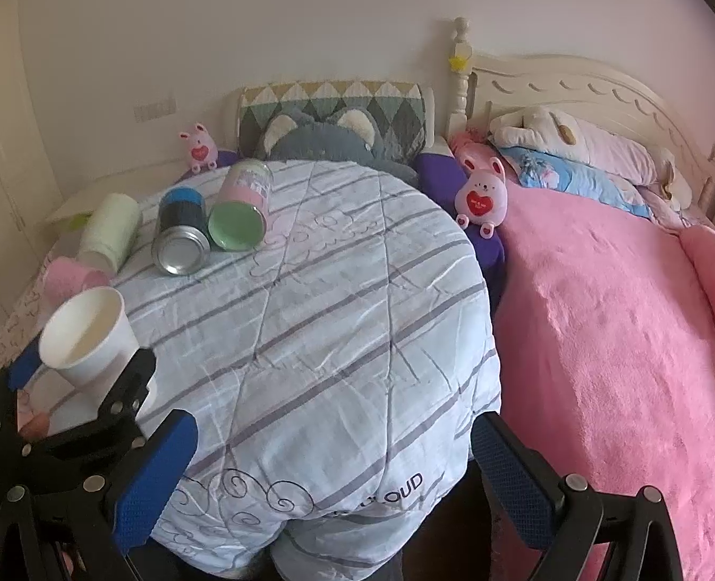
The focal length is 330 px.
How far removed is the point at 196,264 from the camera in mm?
321

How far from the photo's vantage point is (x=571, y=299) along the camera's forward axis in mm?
531

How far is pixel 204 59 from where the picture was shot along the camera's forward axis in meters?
1.015

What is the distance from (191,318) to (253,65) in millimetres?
1252

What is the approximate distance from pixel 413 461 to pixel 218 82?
1.480 m

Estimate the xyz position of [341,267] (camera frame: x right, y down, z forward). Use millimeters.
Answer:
(-16, -23, 327)

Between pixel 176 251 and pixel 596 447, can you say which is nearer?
pixel 176 251

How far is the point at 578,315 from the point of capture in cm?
50.2

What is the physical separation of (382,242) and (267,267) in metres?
0.127

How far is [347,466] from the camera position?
0.185 m

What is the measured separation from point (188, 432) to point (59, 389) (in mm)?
251

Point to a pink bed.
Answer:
(630, 330)

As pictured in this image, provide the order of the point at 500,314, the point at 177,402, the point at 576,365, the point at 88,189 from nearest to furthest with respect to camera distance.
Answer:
the point at 177,402
the point at 576,365
the point at 500,314
the point at 88,189

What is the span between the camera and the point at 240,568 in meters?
0.247

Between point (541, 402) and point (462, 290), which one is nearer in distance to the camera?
point (462, 290)

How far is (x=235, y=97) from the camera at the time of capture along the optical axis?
1046 millimetres

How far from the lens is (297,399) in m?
0.215

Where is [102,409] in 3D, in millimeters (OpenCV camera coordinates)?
(-125, 56, 117)
